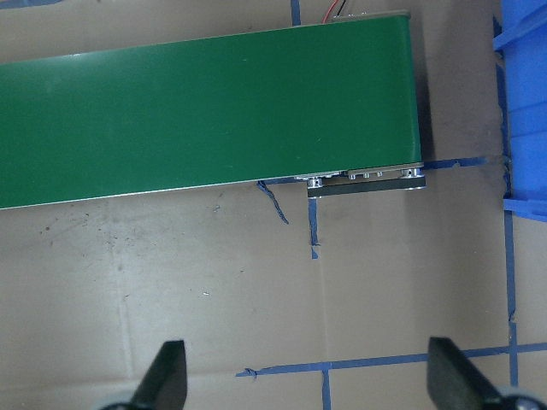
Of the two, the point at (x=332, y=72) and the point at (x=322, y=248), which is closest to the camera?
point at (x=332, y=72)
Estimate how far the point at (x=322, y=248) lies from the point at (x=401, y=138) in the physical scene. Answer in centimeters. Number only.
16.5
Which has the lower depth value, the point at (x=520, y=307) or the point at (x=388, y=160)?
point at (x=388, y=160)
